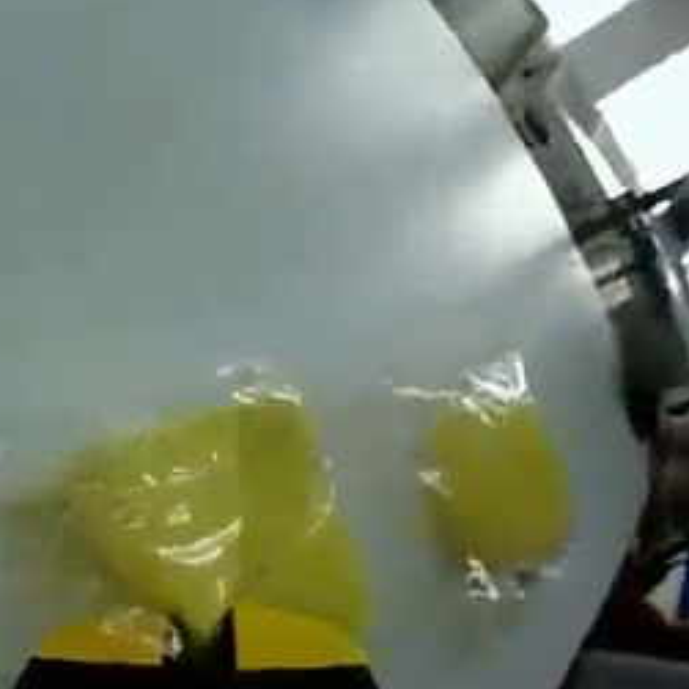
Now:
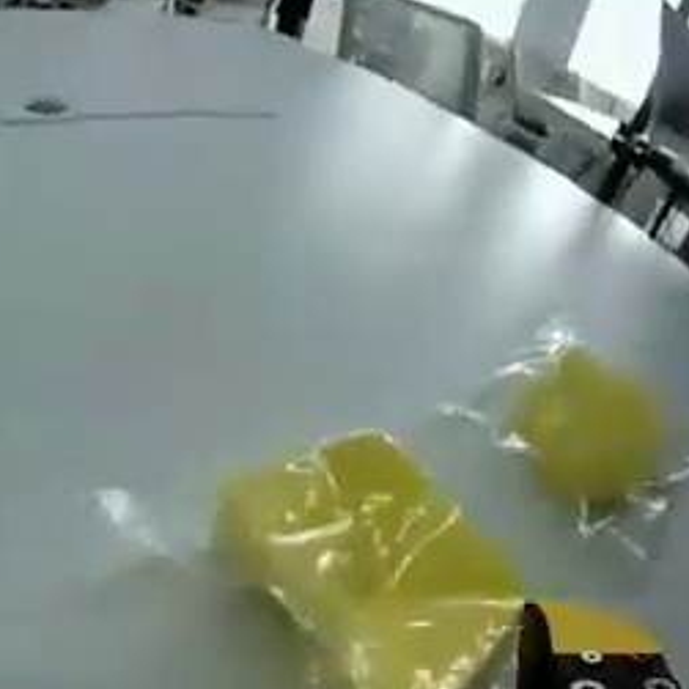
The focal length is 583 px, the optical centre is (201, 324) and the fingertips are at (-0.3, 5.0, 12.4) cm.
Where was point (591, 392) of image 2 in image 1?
[520, 458]
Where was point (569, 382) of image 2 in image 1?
[504, 438]
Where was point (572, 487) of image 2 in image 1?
[466, 543]
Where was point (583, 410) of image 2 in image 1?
[506, 471]
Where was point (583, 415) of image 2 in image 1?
[504, 476]
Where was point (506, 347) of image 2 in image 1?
[451, 359]
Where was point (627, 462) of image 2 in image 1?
[522, 541]
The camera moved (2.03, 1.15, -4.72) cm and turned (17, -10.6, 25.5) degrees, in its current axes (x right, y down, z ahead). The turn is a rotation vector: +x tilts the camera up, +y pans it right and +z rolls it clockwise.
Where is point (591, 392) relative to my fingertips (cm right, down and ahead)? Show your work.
Same point in image 1: (520, 458)
Lens distortion: too large to triangulate
Estimated depth ≈ 22.1 cm
Right of the camera ≈ 17.8 cm
Down from the camera ≈ 3.1 cm
Offset = (right, down, depth) - fingertips = (17.8, 3.1, 22.1) - (-0.3, 5.0, 12.4) = (18.1, -1.9, 9.7) cm
Would closing now pinch that exact spot? no
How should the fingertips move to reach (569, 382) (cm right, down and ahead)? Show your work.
Same point in image 1: (504, 438)
Lens distortion: too large to triangulate
Estimated depth ≈ 22.6 cm
Right of the camera ≈ 16.8 cm
Down from the camera ≈ 2.7 cm
Offset = (right, down, depth) - fingertips = (16.8, 2.7, 22.6) - (-0.3, 5.0, 12.4) = (17.1, -2.3, 10.2) cm
Would closing now pinch that exact spot? no
